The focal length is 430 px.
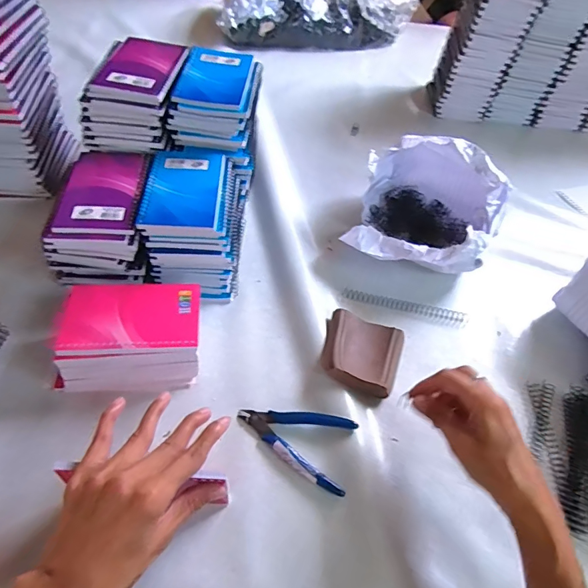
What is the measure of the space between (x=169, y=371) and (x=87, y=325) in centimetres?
9.1

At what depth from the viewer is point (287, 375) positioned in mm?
479

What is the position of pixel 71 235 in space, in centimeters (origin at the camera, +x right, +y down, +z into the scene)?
(-23.2, -6.2, 44.7)

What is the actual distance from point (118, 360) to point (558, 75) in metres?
0.903

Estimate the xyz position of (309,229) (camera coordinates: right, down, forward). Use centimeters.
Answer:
(2.2, -9.4, 61.8)

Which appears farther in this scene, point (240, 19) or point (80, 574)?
point (240, 19)

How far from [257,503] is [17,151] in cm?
51.6

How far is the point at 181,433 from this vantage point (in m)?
0.348

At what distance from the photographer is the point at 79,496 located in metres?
0.296

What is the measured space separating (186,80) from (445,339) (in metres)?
0.450

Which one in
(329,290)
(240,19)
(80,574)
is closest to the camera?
(80,574)

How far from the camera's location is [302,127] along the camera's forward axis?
78.2 centimetres

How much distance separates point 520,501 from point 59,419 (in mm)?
412

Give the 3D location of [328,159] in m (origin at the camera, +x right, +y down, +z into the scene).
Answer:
(0.059, -0.232, 0.736)

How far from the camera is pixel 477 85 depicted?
0.807 meters

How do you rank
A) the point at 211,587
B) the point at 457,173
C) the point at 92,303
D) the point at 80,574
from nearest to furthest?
the point at 80,574, the point at 211,587, the point at 92,303, the point at 457,173

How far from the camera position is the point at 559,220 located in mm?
705

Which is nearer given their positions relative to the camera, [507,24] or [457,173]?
[457,173]

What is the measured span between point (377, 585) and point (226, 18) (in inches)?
40.57

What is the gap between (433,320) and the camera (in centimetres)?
54.8

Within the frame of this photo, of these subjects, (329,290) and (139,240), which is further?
(329,290)

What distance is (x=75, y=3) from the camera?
1030 mm

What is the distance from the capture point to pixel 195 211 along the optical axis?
1.540 feet
